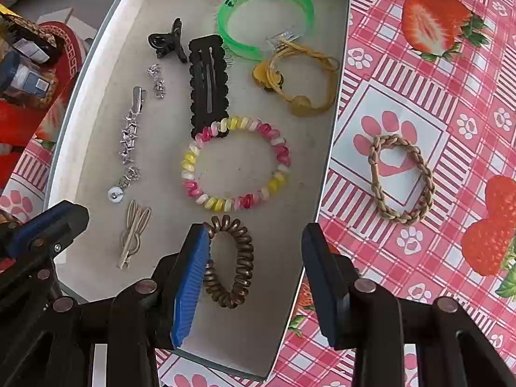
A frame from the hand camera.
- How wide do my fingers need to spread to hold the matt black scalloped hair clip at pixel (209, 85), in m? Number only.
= 0.028
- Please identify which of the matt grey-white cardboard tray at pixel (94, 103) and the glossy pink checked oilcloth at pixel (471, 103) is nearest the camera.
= glossy pink checked oilcloth
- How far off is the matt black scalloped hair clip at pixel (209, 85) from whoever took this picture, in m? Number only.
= 0.204
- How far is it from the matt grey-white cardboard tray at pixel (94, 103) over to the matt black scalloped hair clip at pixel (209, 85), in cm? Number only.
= 11.6
